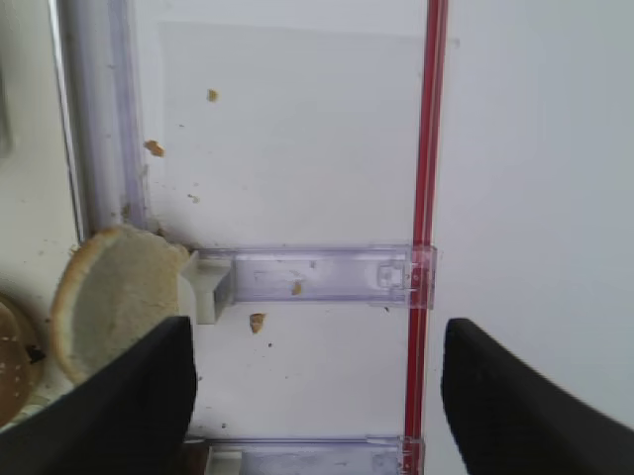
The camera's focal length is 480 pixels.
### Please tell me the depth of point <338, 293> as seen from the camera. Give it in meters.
0.288 m

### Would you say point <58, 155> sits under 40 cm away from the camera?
yes

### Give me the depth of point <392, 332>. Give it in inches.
11.6 in

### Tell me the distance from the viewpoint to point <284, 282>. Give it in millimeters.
287 mm

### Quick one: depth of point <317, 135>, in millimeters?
264 mm

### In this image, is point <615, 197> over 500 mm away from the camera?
no

